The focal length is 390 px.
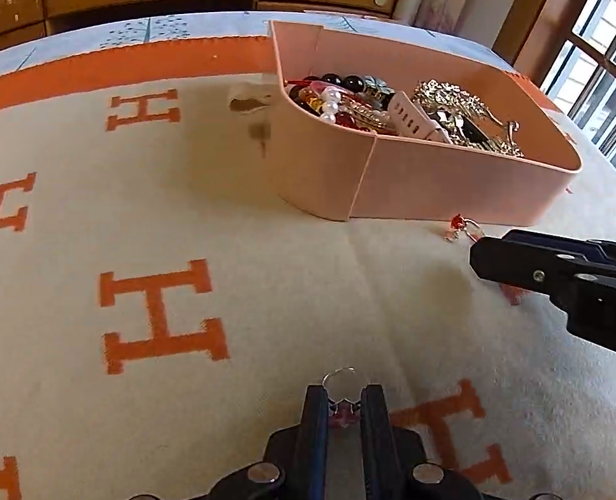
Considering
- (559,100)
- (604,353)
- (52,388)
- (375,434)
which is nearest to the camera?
(375,434)

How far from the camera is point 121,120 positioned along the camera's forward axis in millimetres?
210

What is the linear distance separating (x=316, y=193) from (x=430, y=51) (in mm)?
156

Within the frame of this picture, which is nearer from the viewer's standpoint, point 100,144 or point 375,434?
point 375,434

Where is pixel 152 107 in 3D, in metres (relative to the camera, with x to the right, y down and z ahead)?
(-0.097, -0.091, 0.222)

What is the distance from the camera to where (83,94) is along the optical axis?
22.7cm

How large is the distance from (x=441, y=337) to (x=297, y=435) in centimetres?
8.3

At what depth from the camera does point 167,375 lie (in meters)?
0.123

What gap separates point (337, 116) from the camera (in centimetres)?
19.1

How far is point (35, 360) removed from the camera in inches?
4.57

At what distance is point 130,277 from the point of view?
0.145 metres

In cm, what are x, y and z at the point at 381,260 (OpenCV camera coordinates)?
(3.2, 0.5, 16.9)

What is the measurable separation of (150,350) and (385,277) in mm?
99

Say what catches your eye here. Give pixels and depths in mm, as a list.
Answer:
- pink stone (341, 385): 127 mm

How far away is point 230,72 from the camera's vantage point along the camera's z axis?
260mm

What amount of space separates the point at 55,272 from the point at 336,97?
0.153m

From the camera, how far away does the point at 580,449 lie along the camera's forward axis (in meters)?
0.122

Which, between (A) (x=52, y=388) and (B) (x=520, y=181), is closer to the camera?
(A) (x=52, y=388)
